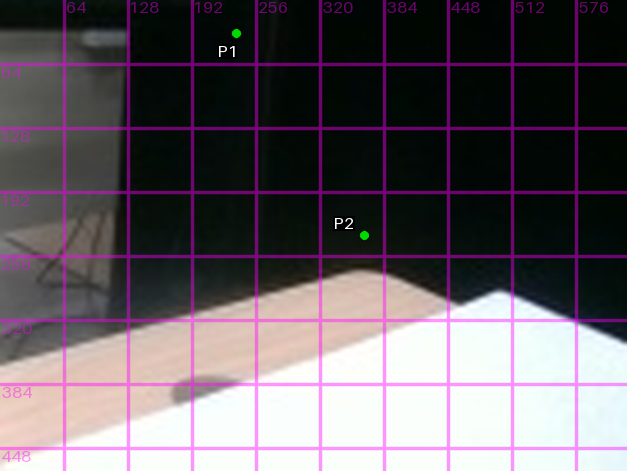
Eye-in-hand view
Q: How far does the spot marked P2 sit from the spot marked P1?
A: roughly 0.37 meters
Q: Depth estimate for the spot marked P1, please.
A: Looks like 1.50 meters.
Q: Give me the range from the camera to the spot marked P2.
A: Around 1.61 meters.
